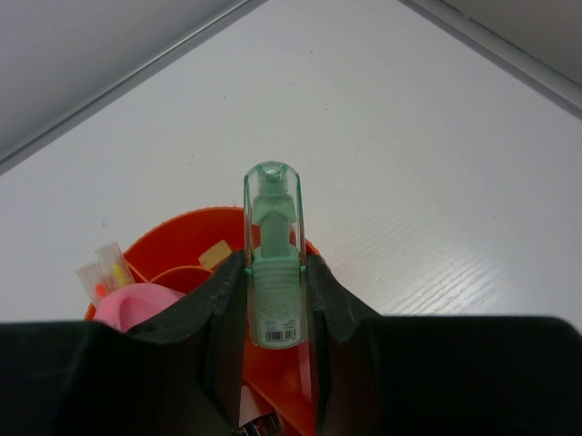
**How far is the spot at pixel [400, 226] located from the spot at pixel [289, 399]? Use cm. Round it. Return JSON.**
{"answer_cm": 16}

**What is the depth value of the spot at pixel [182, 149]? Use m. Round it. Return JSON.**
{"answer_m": 0.36}

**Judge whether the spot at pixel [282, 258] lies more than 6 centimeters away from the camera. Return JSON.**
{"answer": true}

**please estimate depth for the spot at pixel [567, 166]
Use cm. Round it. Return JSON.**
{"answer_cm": 27}

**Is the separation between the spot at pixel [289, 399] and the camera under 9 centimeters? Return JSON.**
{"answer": false}

